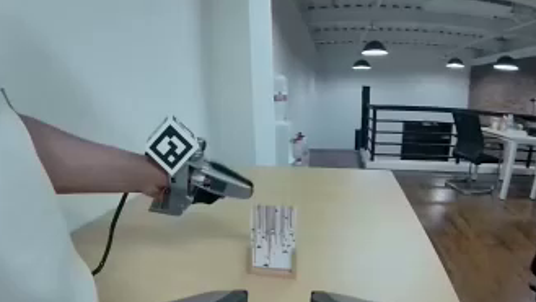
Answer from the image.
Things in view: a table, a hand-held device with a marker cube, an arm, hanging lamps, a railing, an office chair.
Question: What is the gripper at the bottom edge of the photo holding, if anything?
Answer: Nothing

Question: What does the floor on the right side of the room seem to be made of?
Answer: It seems to be made of brown wood.

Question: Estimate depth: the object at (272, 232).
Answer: 0.48 m, roughly.

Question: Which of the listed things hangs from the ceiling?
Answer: Lamps

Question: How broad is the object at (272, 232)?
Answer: My estimate is 0.09 m.

